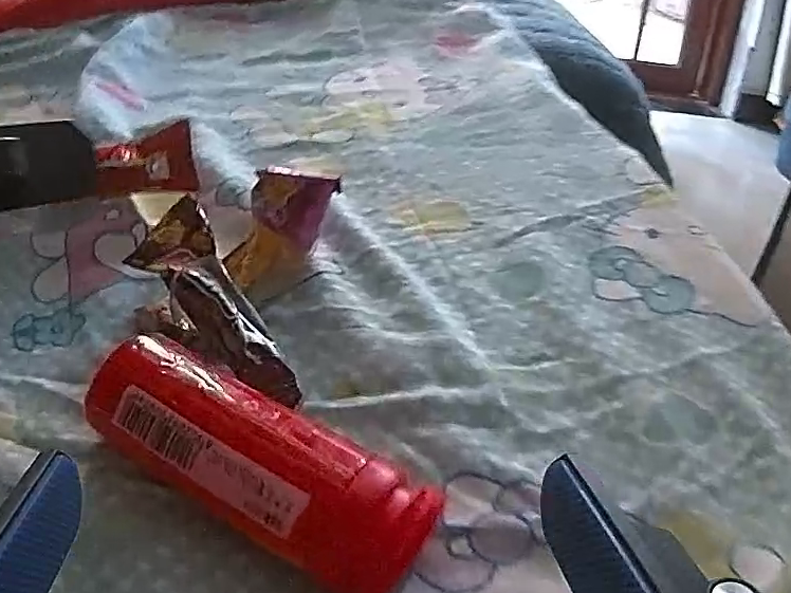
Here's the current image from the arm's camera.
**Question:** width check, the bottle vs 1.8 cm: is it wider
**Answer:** yes

